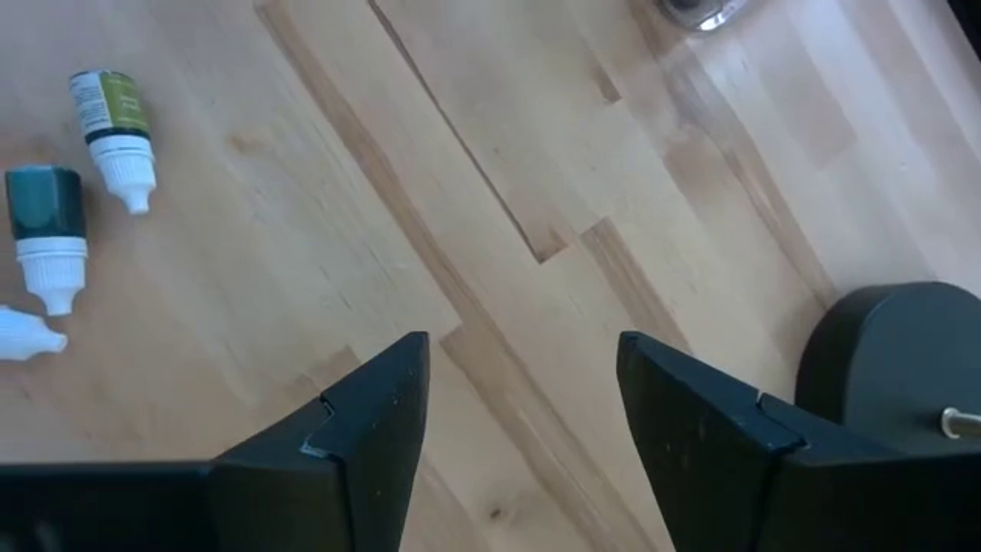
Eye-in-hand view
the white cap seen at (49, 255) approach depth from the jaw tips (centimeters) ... 5
